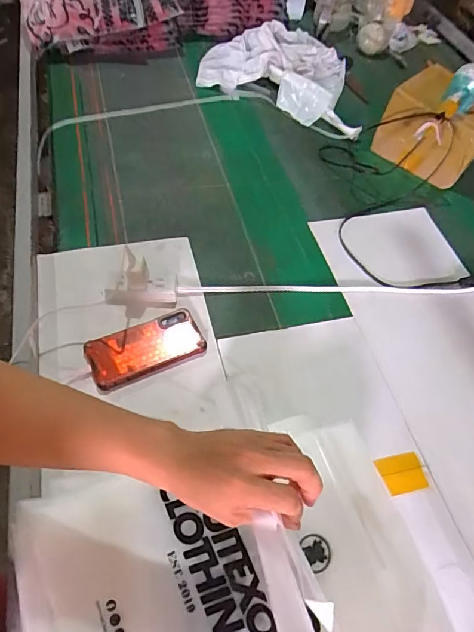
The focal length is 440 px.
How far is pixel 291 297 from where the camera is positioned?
729 mm

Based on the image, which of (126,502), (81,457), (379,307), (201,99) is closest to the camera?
(81,457)

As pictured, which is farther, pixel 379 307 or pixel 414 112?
pixel 414 112

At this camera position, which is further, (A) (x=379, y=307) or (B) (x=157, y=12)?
(B) (x=157, y=12)

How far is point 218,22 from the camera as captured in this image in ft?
4.040

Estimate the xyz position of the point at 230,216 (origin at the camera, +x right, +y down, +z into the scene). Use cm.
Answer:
(-1.2, -19.0, 83.3)

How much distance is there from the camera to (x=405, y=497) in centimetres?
55.4

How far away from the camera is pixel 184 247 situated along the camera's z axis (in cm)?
75.4

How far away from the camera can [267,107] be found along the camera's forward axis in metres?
1.035

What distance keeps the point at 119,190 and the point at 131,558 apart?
2.100 ft

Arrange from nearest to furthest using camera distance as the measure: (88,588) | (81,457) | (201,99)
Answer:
(81,457) → (88,588) → (201,99)

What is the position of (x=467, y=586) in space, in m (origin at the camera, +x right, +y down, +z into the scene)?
(0.265, 0.311, 0.503)

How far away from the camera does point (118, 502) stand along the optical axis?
0.502 metres

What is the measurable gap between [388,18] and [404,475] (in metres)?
1.262

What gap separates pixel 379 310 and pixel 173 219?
421 mm

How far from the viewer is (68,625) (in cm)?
42.7

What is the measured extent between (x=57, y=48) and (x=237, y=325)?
88.2 cm

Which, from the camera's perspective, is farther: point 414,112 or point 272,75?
point 272,75

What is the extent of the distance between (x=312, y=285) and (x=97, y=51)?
0.832 m

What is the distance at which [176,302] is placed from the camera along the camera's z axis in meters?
0.695

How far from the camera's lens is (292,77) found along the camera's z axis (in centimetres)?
108.3

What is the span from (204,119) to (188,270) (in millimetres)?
460

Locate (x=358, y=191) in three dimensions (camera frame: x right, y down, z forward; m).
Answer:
(0.252, -0.259, 0.906)
